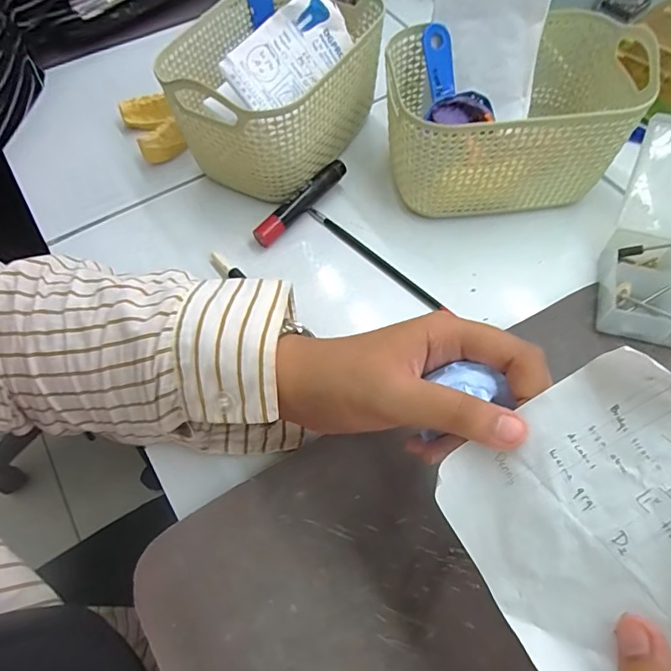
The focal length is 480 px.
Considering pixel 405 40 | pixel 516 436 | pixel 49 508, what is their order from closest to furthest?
pixel 516 436
pixel 405 40
pixel 49 508

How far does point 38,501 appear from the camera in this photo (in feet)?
3.446

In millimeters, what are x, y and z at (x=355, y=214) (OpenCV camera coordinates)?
(15, -90, 387)

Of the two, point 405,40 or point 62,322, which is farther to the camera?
point 405,40

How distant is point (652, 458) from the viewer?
0.168 m

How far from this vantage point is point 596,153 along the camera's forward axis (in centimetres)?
33.7

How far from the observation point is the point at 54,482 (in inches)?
42.06

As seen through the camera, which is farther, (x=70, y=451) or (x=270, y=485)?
(x=70, y=451)

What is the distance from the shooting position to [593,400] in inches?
7.14

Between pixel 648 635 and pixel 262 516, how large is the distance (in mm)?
183

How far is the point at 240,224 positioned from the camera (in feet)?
1.266

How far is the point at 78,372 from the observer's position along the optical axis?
25.8 centimetres

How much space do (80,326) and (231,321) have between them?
84 millimetres

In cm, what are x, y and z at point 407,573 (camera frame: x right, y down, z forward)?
(3.8, 12.7, 24.1)

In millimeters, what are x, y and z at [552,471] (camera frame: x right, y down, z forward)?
(85, 54, 182)

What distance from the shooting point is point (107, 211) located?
401 millimetres

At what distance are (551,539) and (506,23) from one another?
13.55 inches

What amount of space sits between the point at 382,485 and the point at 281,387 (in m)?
0.088

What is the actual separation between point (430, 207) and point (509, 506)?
24.1 cm

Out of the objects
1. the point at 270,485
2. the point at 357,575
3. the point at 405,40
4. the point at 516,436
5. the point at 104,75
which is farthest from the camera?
the point at 104,75

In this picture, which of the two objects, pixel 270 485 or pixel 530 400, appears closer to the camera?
pixel 530 400

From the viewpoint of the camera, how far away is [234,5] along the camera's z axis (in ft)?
1.296

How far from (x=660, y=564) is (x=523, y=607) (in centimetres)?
5.2
